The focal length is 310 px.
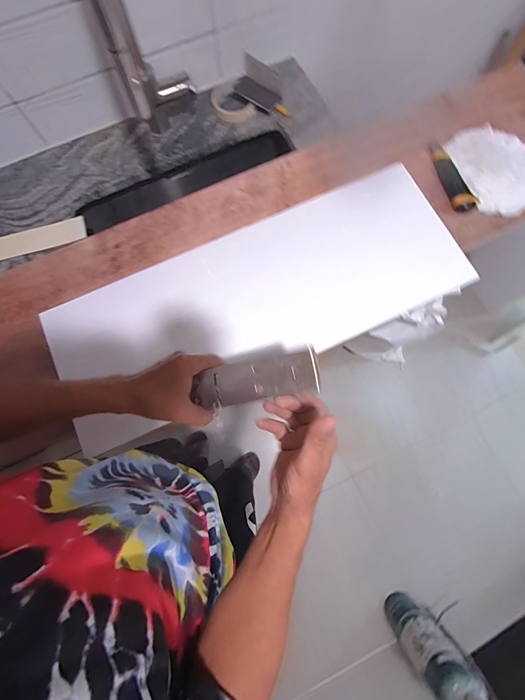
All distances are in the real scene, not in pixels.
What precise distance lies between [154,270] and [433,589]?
1553mm

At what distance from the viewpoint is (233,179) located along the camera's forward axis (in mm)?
602

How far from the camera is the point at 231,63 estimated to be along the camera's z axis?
2.141 ft

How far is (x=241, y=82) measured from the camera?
68.4 centimetres

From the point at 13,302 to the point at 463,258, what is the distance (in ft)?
2.640

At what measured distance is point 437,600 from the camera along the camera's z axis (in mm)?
1173

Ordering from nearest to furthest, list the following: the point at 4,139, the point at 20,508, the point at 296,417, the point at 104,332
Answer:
the point at 20,508 → the point at 296,417 → the point at 104,332 → the point at 4,139

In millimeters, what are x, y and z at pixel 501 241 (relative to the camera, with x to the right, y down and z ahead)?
(895, -404, 1146)

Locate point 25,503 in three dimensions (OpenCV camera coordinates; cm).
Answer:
(-21.6, 14.0, 27.9)

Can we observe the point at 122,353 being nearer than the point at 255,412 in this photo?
Yes

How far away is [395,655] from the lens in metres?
1.033

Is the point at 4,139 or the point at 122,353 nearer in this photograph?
the point at 122,353

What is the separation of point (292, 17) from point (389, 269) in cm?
55.8

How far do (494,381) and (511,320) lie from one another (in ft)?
0.989

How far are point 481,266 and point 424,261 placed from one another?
90.5 centimetres

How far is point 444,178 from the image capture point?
22.89 inches

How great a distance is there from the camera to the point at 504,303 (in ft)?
4.058

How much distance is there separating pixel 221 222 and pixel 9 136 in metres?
0.441

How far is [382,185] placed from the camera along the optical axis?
22.57 inches

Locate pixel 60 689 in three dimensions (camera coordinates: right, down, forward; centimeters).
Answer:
(-11.2, 18.8, 17.0)

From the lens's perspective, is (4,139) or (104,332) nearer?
(104,332)

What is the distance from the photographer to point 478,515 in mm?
1368

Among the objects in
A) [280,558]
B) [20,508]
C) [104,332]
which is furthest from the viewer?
[104,332]
